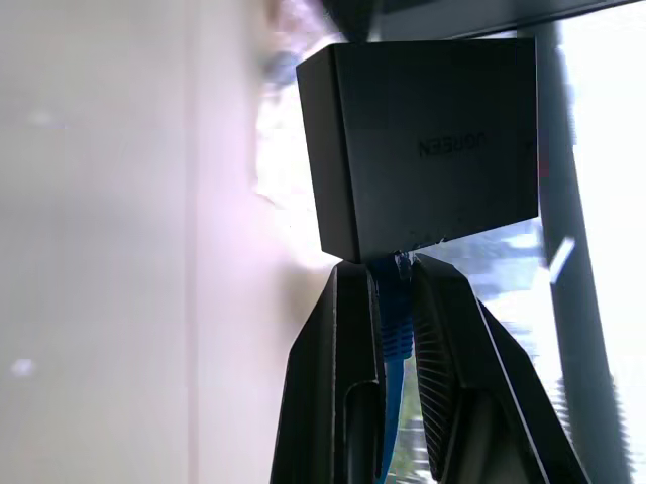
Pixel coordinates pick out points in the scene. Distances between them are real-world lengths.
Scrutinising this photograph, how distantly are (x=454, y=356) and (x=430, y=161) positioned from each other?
4.7 centimetres

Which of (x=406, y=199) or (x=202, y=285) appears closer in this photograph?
(x=406, y=199)

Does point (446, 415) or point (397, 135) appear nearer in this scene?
point (446, 415)

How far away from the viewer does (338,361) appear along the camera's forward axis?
0.211 ft

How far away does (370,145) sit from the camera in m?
0.087

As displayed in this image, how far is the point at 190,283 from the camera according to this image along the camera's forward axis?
0.270 metres

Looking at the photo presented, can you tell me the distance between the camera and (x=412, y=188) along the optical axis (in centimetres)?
9.2

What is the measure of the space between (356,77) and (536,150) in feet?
0.179

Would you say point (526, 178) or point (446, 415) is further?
point (526, 178)

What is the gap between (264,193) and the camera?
39.3 cm

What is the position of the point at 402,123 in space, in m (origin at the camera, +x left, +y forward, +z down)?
(-0.019, 0.089, -0.026)

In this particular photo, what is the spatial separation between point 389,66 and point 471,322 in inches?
2.19

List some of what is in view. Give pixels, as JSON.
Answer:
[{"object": "blue Ethernet cable", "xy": [395, 339]}]

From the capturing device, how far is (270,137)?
0.400 m

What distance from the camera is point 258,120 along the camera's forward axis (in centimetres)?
38.4

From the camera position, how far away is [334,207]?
0.302 feet

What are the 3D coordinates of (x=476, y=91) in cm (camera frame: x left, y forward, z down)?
(-3.8, 9.4, -3.6)

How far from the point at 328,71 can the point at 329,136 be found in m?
0.013
